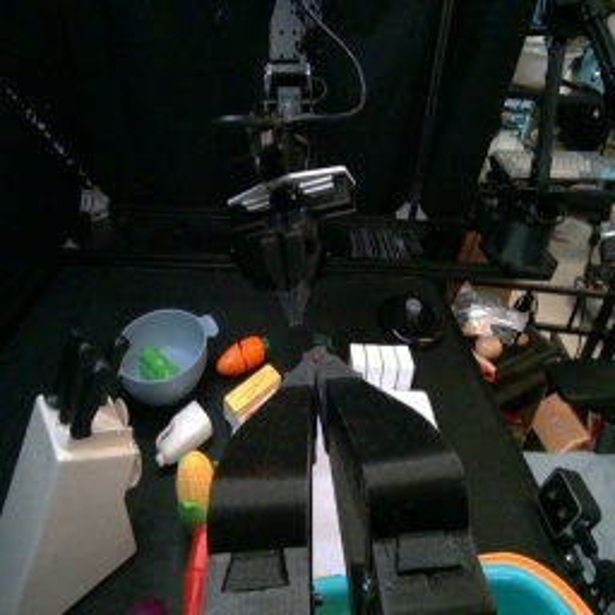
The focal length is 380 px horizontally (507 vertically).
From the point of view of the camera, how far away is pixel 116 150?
0.805m

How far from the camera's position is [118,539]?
0.340 metres

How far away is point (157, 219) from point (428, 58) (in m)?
0.624

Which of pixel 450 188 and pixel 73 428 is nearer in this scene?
pixel 73 428

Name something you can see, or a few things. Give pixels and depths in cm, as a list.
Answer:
- orange toy (246, 359): 53.4 cm
- white bottle (178, 433): 43.0 cm
- round teal dish (524, 589): 23.3 cm
- corn cob (198, 491): 35.8 cm

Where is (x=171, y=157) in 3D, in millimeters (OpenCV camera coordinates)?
(-300, -252, 821)

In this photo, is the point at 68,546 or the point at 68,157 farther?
the point at 68,157

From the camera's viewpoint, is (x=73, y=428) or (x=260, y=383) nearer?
(x=73, y=428)

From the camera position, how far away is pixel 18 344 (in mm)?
560

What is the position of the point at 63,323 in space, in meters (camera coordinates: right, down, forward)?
(-0.393, 0.015, 0.598)

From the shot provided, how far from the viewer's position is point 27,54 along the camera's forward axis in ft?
2.029

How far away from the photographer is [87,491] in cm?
29.7

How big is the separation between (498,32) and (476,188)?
0.821 feet

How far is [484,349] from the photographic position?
86.5 cm

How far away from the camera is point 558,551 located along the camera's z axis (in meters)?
0.397

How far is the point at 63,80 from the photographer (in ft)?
2.322

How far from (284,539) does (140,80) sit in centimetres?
84.7

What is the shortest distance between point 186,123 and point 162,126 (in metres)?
0.050
